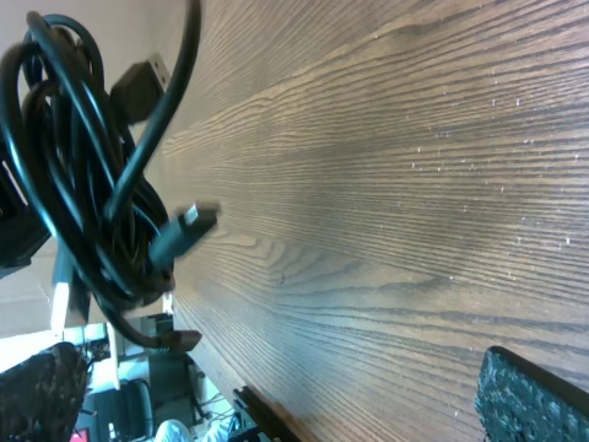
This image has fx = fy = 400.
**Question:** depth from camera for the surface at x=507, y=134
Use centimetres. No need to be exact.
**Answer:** around 20 centimeters

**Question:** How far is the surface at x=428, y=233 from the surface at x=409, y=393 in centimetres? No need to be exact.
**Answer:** around 11 centimeters

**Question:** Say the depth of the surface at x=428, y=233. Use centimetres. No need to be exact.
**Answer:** around 25 centimeters

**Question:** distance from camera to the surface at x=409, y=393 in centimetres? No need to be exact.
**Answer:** around 27 centimeters

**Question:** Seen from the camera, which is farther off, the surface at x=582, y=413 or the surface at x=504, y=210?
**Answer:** the surface at x=504, y=210

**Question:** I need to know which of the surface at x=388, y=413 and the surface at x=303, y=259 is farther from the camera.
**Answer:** the surface at x=303, y=259

